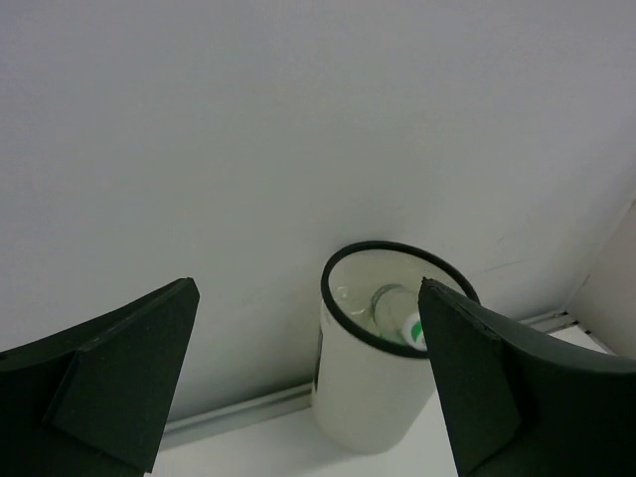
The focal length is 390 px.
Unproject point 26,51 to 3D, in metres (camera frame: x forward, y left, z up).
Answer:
(0.286, 0.219, 0.139)

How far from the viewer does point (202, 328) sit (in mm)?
506

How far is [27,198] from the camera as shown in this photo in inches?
13.41

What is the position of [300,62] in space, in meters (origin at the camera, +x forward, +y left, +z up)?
(0.370, 0.020, 0.169)

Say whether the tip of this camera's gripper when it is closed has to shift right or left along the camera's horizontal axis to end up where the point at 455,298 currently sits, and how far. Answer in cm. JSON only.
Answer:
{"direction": "right", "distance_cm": 4.7}

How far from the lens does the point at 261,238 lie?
0.467 m

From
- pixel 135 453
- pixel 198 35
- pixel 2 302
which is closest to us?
pixel 135 453

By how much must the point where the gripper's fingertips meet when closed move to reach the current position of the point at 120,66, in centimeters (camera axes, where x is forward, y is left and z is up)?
(16.5, 15.7, 15.9)

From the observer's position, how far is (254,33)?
34.1 centimetres

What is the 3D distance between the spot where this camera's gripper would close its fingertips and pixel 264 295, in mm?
380

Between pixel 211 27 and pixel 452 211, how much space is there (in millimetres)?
407

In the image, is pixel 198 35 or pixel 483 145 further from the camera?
pixel 483 145

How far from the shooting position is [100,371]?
8.7 cm

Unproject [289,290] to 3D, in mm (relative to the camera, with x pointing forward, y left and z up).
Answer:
(533, 44, -70)

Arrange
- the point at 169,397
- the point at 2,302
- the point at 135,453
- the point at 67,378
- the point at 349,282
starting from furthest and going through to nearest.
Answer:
the point at 349,282 → the point at 2,302 → the point at 169,397 → the point at 135,453 → the point at 67,378

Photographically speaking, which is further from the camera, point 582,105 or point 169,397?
point 582,105

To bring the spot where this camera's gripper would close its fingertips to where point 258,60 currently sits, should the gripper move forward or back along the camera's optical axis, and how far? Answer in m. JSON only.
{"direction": "forward", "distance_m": 0.205}

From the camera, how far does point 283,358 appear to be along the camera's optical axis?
23.78 inches

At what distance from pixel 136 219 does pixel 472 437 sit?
0.376 metres

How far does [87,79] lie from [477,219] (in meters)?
0.538

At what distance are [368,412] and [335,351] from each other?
0.100 meters

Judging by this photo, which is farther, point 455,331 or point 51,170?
point 51,170

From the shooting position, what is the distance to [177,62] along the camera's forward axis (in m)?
0.329

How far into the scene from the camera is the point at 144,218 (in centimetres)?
39.4

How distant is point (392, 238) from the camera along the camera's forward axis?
55.8 cm

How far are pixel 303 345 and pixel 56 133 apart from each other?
427mm

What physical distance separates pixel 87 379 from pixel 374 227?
467 millimetres
